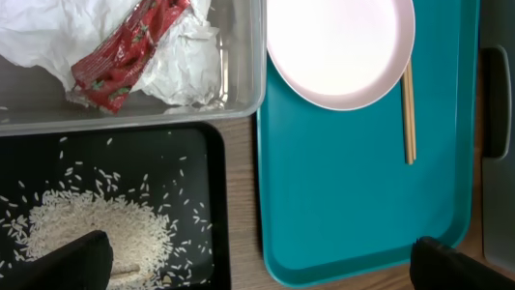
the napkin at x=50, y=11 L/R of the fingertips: left
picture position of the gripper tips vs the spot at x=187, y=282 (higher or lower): higher
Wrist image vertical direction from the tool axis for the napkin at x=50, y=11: up
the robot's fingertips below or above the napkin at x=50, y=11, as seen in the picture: below
